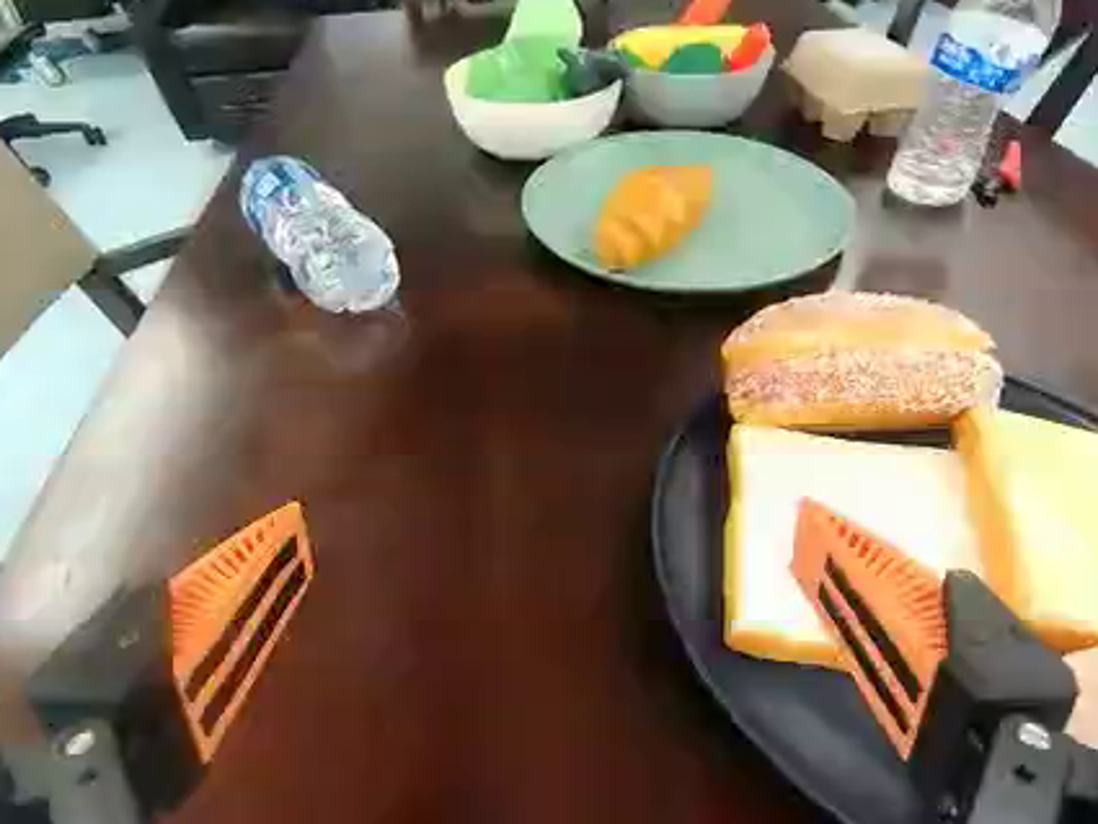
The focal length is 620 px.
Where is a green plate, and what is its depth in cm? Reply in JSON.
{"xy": [797, 246], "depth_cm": 44.7}
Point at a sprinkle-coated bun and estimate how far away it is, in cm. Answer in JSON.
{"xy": [861, 360], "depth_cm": 27.7}
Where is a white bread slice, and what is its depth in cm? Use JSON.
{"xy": [812, 463], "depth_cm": 27.9}
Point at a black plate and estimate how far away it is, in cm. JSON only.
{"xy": [688, 579], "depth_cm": 25.7}
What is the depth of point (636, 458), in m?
0.315
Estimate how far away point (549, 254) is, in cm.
45.7
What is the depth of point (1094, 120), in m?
2.471
